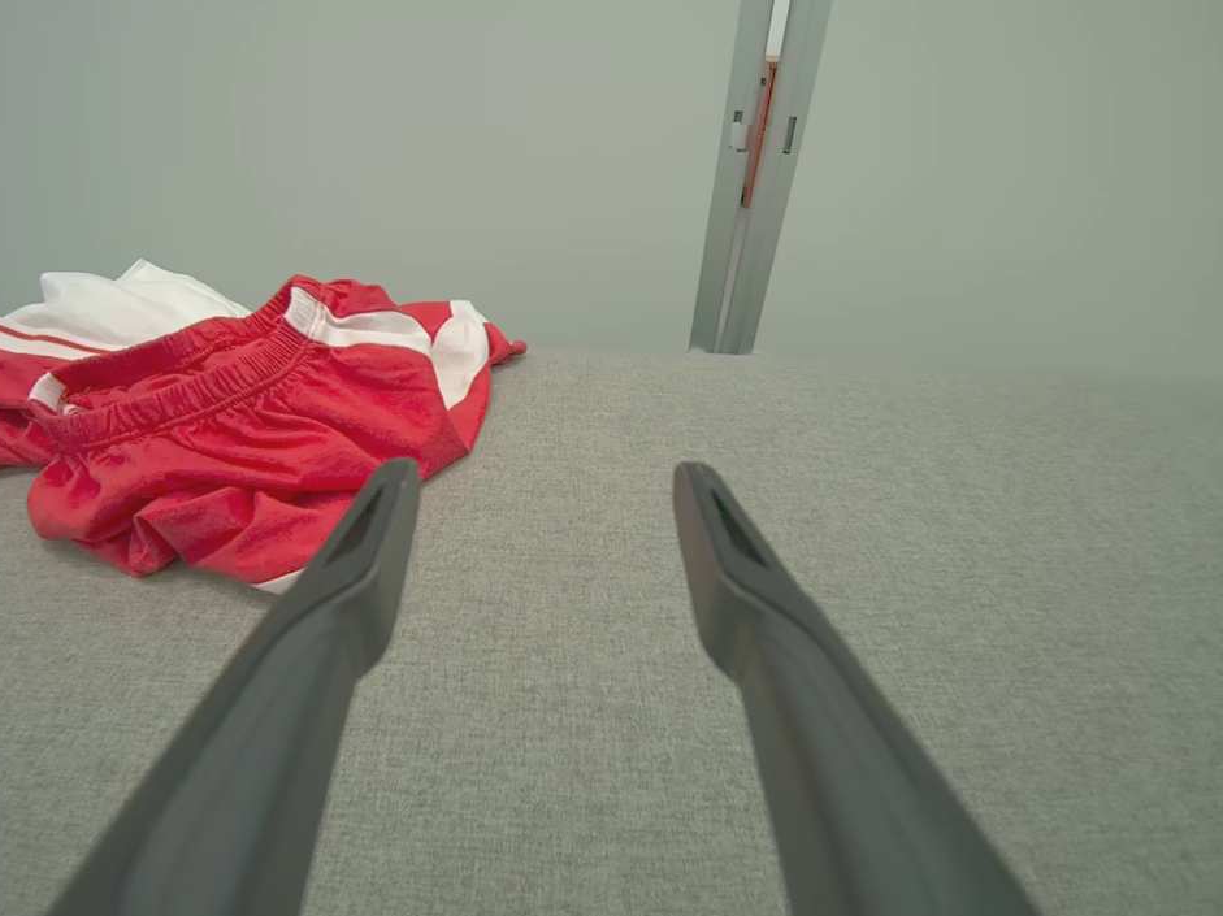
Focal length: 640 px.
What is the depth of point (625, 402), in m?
0.381
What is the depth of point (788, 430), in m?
0.351
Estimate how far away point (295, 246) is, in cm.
73.5
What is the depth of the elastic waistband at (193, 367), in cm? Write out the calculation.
Real span ≈ 12.3 cm
Edges: (41, 425), (295, 329)
Span in the image = √((295 - 41)² + (425 - 329)²) = 272 px
Distance = focal length × real span / span in the image = 640 × 12.3 / 272 = 28.9 cm
